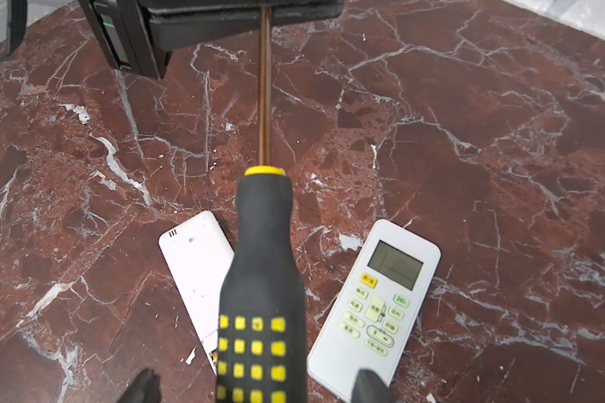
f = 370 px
In real life, the white remote control near (365, 333) is about 5 inches long.
In the depth comparison of the white remote control near (365, 333) and the screwdriver near (263, 385), the closer one is the screwdriver.
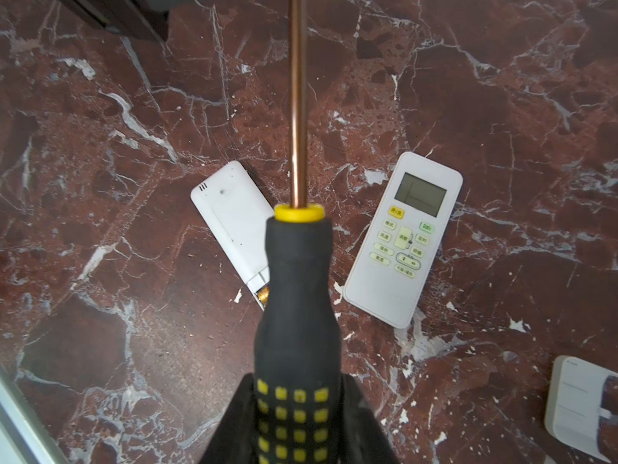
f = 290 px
In the depth comparison of the white remote control near (387, 277) and the screwdriver near (292, 456), the closer one is the screwdriver.
